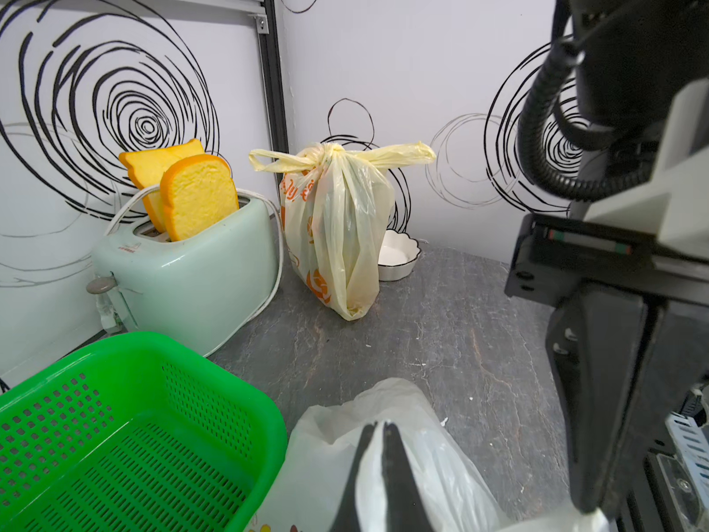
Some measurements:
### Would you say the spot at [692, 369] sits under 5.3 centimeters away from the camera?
No

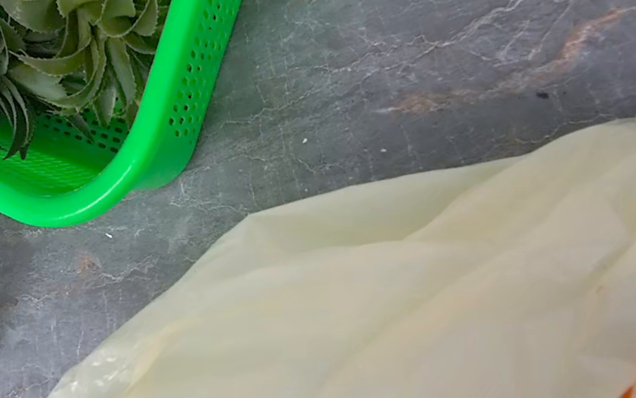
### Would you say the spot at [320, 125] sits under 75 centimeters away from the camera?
Yes

